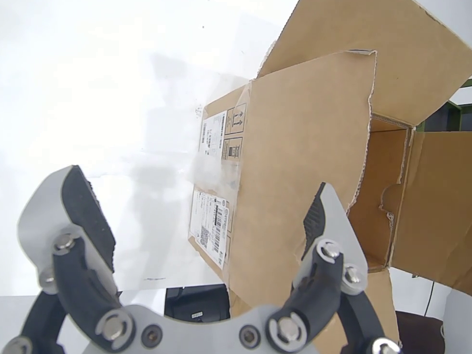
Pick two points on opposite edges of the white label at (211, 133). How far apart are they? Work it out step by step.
Physical size ≈ 6.0 cm
Endpoints: (209, 155), (214, 115)
Apparent size = √((214 − 209)² + (155 − 115)²) = 40 px
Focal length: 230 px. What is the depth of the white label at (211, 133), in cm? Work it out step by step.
Depth = focal length × physical size ÷ apparent size = 230 × 6.0 ÷ 40 = 34.5 cm
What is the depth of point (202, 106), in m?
0.398
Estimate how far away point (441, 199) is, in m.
0.296
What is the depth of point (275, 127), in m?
0.203
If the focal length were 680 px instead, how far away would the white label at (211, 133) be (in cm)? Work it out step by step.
Depth = focal length × physical size ÷ apparent size = 680 × 6.0 ÷ 40 = 102.0 cm
